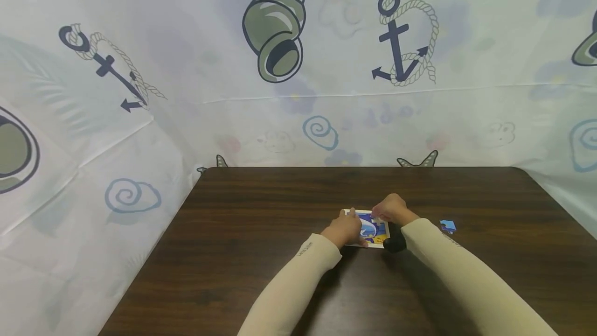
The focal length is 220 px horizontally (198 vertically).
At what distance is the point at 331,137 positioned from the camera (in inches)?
26.08

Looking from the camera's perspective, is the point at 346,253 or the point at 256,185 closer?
the point at 346,253

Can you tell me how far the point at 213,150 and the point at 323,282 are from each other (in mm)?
539

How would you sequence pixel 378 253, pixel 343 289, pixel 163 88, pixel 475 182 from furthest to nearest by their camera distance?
pixel 475 182 > pixel 163 88 > pixel 378 253 > pixel 343 289

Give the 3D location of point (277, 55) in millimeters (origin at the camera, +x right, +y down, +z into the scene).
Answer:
(-64, -283, 506)

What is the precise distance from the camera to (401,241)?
45.7 cm

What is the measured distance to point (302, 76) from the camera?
21.15 inches

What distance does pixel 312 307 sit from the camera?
0.426 metres

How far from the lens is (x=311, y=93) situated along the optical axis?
0.566 m

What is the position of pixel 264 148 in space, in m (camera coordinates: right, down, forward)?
(-0.130, -0.071, 0.708)

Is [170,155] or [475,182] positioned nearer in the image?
[170,155]

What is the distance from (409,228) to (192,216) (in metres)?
0.537

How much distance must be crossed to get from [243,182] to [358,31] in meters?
0.548

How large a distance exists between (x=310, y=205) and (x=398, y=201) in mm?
232

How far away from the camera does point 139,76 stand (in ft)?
1.777

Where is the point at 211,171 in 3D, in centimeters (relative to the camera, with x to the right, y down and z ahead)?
(-35.0, 1.0, 83.1)

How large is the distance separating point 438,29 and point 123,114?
0.684 meters

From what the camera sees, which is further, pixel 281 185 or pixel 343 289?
pixel 281 185

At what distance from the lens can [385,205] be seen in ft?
1.584

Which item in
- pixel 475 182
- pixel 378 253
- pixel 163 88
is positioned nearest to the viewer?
pixel 378 253

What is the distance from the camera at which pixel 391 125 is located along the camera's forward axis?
2.022 ft

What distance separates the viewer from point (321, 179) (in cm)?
71.6

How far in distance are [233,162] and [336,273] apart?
505 mm
